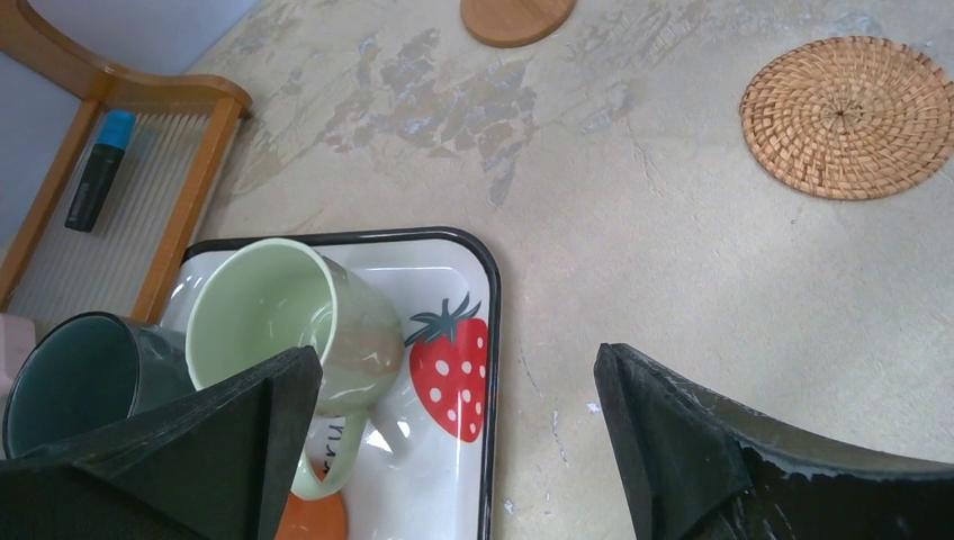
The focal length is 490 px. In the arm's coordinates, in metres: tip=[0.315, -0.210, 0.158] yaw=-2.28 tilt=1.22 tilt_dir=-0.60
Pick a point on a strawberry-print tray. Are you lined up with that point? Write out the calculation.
Strawberry-print tray: pixel (419, 488)
Where the gripper would land if it went straight down: (540, 405)
Offset right in the picture ≈ -0.071 m
Offset up in the picture ≈ -0.045 m
Picture right, in the arm's axes = (cos(yaw), sin(yaw)) = (cos(-2.28), sin(-2.28)) = (-0.651, -0.759)
Picture up, in the arm's axes = (-sin(yaw), cos(yaw)) = (0.759, -0.651)
Move = offset right · picture right + offset up · picture up = -0.071 · (-0.651, -0.759) + (-0.045) · (0.759, -0.651) = (0.012, 0.083) m
New position = tip + move = (0.315, -0.210) + (0.012, 0.083) = (0.327, -0.127) m
Length of the move = √(0.012² + 0.083²) = 0.084 m
Lined up (within 0.02 m)? 0.084 ≥ 0.02, so no
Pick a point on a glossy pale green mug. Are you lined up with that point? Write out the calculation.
Glossy pale green mug: pixel (279, 300)
Where the gripper would land if it went straight down: (540, 405)
Offset right in the picture ≈ -0.140 m
Offset up in the picture ≈ 0.057 m
Picture right, in the arm's axes = (cos(yaw), sin(yaw)) = (cos(-2.28), sin(-2.28)) = (-0.651, -0.759)
Picture up, in the arm's axes = (-sin(yaw), cos(yaw)) = (0.759, -0.651)
Move = offset right · picture right + offset up · picture up = -0.140 · (-0.651, -0.759) + 0.057 · (0.759, -0.651) = (0.134, 0.069) m
New position = tip + move = (0.315, -0.210) + (0.134, 0.069) = (0.449, -0.141) m
Length of the move = √(0.134² + 0.069²) = 0.151 m
Lined up (within 0.02 m)? 0.151 ≥ 0.02, so no
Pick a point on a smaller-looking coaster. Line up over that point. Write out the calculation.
Smaller-looking coaster: pixel (846, 109)
Where the gripper would land if it went straight down: (540, 405)
Offset right in the picture ≈ 0.186 m
Offset up in the picture ≈ 0.158 m
Picture right, in the arm's axes = (cos(yaw), sin(yaw)) = (cos(-2.28), sin(-2.28)) = (-0.651, -0.759)
Picture up, in the arm's axes = (-sin(yaw), cos(yaw)) = (0.759, -0.651)
Move = offset right · picture right + offset up · picture up = 0.186 · (-0.651, -0.759) + 0.158 · (0.759, -0.651) = (-0.001, -0.244) m
New position = tip + move = (0.315, -0.210) + (-0.001, -0.244) = (0.314, -0.454) m
Length of the move = √((-0.001)² + (-0.244)²) = 0.244 m
Lined up before moving (within 0.02 m)? 0.244 ≥ 0.02, so no
